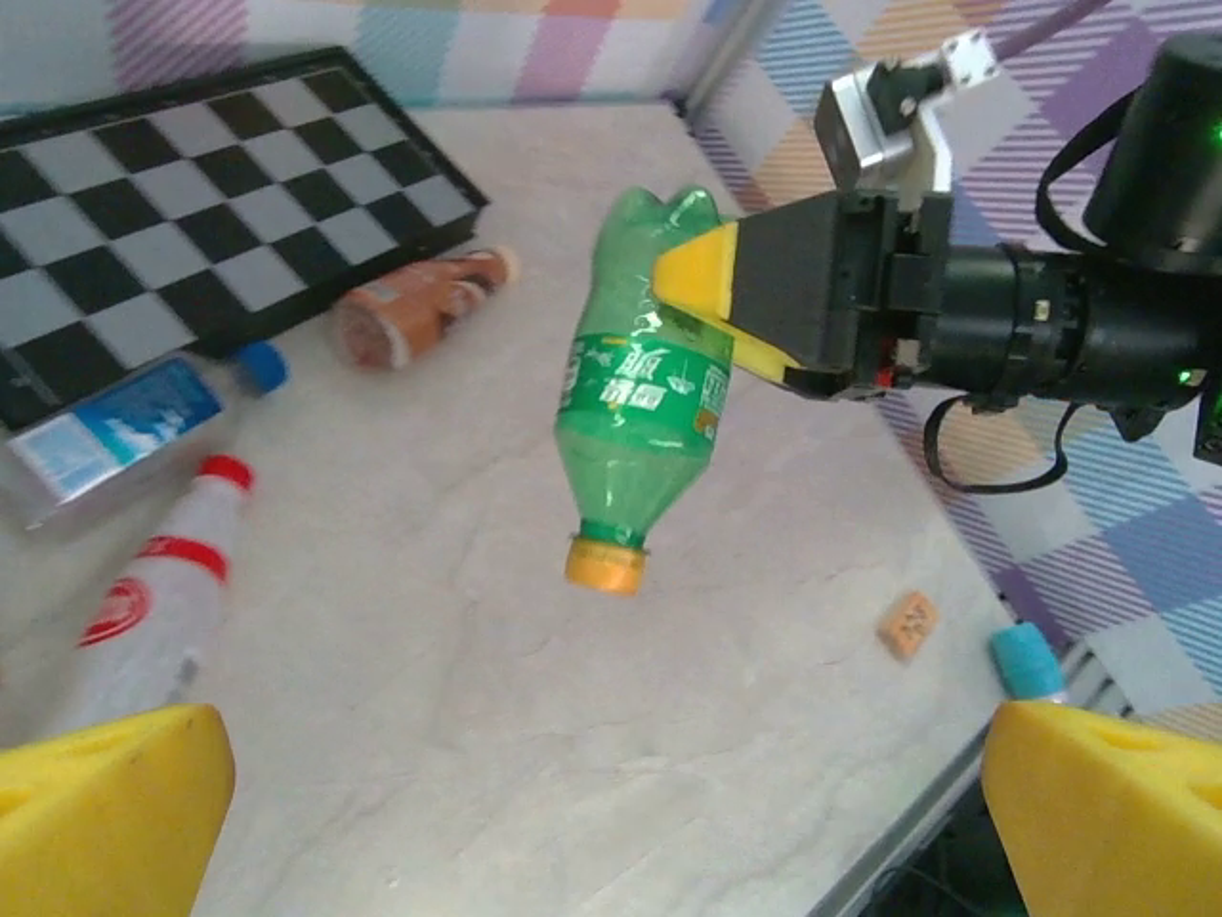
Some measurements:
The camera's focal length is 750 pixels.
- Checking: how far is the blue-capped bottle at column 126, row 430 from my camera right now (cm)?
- about 38.6cm
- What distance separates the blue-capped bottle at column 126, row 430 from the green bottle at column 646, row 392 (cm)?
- about 28.4cm
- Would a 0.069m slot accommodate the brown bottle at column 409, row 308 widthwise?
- yep
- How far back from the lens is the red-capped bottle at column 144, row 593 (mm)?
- about 359mm
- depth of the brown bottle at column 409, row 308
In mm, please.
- about 492mm
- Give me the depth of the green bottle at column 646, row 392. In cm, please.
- about 27.8cm
